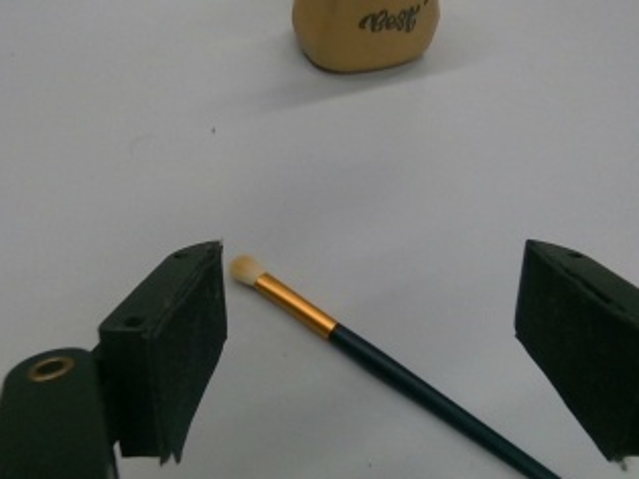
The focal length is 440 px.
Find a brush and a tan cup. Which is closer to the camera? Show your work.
Brush: pixel (246, 270), depth: about 17.7 cm
Tan cup: pixel (358, 35), depth: about 23.4 cm
Compare the depths: 17.7 < 23.4
Closer: brush
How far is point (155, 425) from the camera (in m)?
0.07
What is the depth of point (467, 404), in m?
0.15
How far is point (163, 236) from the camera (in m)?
0.19
